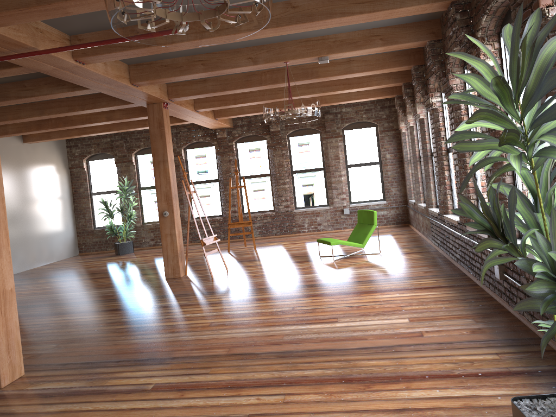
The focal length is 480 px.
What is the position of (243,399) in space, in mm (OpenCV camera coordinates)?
(-241, 1494, 3364)

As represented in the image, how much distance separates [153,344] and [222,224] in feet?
27.7

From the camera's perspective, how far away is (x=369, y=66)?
7.86 metres

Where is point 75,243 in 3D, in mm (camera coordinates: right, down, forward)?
(-5808, 1640, 13775)

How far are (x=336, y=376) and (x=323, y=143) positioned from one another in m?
9.67

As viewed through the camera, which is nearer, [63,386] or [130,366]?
[63,386]

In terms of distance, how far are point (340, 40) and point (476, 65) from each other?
4.73m

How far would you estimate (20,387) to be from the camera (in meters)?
4.05

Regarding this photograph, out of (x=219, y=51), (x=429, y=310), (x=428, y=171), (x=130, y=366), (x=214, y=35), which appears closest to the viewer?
(x=214, y=35)

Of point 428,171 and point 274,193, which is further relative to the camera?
point 274,193

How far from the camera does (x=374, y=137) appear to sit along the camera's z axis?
1280 cm

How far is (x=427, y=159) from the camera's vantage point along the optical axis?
9.09m

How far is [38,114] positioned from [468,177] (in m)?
8.47

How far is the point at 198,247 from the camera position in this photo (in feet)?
41.4

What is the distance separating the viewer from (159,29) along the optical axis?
270cm

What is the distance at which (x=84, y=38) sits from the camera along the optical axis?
544 centimetres

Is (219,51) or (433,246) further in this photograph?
(433,246)

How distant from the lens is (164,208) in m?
8.42

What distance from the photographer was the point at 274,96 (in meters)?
9.57

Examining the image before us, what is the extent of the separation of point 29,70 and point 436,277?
226 inches

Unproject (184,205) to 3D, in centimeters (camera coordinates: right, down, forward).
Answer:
(-260, 54, 1343)

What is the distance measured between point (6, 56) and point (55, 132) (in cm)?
750

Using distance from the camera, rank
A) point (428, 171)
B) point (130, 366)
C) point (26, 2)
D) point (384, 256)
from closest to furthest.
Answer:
point (26, 2)
point (130, 366)
point (384, 256)
point (428, 171)
